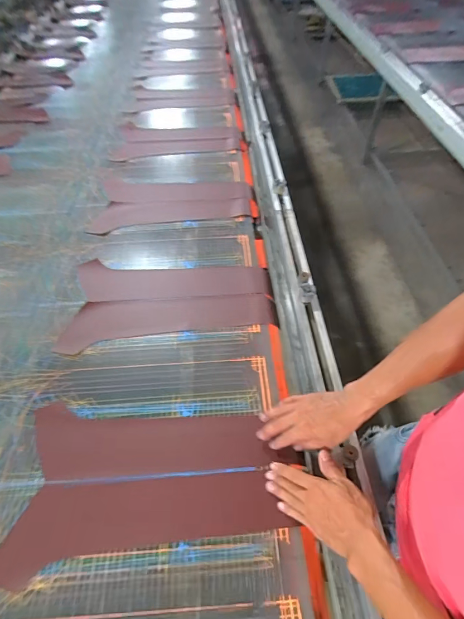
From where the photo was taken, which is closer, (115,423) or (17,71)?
(115,423)

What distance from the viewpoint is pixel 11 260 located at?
2.807 feet

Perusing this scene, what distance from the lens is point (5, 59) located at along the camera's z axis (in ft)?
4.70

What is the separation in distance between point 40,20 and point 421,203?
224.9cm

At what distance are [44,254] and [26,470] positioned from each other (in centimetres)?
52.8

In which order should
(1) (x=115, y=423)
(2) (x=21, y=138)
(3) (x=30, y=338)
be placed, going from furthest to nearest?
(2) (x=21, y=138) > (3) (x=30, y=338) > (1) (x=115, y=423)

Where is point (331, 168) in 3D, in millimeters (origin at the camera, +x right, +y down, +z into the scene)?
(641, -907, 2189)

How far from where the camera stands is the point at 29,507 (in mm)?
558

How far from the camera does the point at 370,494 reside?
1.713 feet

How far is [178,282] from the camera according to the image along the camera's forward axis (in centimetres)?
82.5

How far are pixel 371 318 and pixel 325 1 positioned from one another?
1.94 metres

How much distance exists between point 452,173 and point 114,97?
193.1 cm

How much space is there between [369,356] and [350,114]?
5.842ft

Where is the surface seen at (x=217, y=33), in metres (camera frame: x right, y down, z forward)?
(-0.075, -1.400, 1.726)

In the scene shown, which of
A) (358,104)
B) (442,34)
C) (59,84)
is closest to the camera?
(59,84)

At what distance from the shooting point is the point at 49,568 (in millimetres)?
499

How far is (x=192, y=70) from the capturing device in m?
1.50

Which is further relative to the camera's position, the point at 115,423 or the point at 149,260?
the point at 149,260

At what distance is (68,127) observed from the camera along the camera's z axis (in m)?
1.17

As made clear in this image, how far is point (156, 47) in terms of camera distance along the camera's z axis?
1.59 m

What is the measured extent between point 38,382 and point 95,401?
126 mm

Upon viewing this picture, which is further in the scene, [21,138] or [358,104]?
[358,104]

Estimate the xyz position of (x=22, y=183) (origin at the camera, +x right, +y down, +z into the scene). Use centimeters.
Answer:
(-63.6, -38.4, 103.3)
